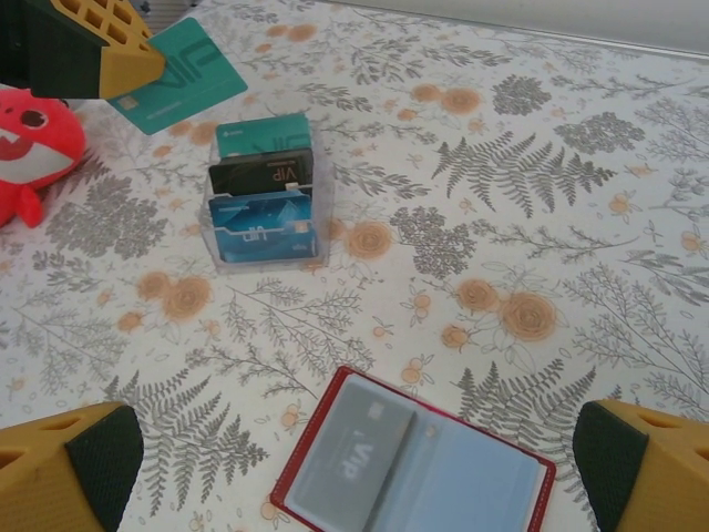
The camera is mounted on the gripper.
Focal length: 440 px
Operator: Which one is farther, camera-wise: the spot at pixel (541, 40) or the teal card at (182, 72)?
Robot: The spot at pixel (541, 40)
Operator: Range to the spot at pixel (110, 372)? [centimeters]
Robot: 37.1 centimeters
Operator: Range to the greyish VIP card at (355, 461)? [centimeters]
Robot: 29.0 centimeters
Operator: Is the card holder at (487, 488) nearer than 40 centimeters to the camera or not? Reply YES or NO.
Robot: YES
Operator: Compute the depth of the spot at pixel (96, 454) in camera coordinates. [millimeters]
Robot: 80 millimeters
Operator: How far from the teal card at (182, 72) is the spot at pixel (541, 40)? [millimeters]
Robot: 409 millimeters
